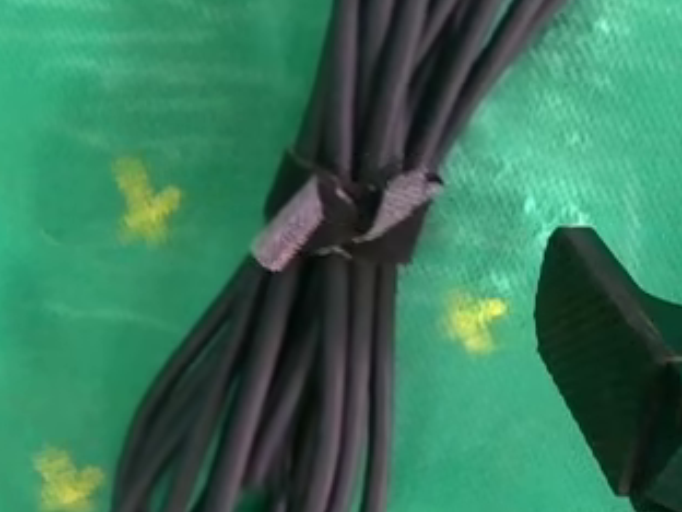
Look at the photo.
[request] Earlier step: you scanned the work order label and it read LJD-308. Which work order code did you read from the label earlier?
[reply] The work order code I read was LJD-308.
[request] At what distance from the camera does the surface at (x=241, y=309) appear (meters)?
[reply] Depth: 0.173 m.
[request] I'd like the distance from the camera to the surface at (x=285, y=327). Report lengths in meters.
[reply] Depth: 0.171 m.
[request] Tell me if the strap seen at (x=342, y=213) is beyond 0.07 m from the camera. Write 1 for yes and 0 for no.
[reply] 1
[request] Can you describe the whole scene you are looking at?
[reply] A coiled bundle of dark cable lies across a green surface, held together around its middle by a dark strap with greyish ends. The surface has several small yellow marks and some shiny, pale patches. A black gripper finger comes into view on the right.
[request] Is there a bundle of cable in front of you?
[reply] Yes, there is.
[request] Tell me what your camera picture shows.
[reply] It shows a strapped bundle of dark cable on a green surface with yellow marks, with part of a black gripper at the right.
